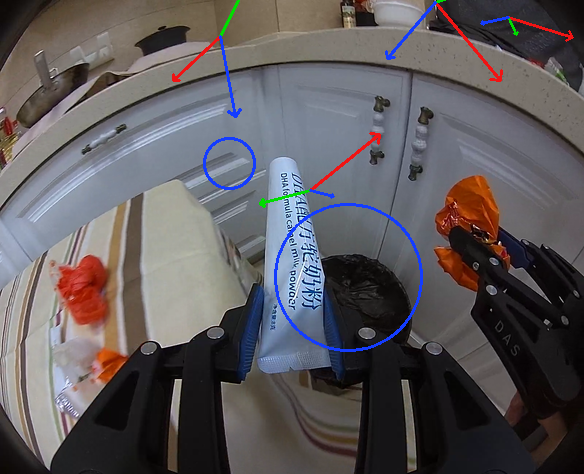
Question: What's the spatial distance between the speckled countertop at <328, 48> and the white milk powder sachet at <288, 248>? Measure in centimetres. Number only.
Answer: 36.4

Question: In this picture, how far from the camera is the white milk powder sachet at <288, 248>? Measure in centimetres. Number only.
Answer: 11.8

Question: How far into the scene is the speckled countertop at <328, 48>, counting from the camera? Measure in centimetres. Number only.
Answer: 27.7

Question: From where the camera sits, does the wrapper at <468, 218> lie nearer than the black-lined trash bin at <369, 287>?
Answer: Yes

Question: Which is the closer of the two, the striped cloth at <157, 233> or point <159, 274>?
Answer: point <159, 274>

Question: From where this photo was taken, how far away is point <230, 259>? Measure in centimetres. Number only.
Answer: 27.5

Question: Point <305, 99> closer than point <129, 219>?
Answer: No

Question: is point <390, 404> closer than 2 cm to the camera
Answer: No

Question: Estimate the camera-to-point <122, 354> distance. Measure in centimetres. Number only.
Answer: 13.7

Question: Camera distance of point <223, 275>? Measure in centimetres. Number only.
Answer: 20.9

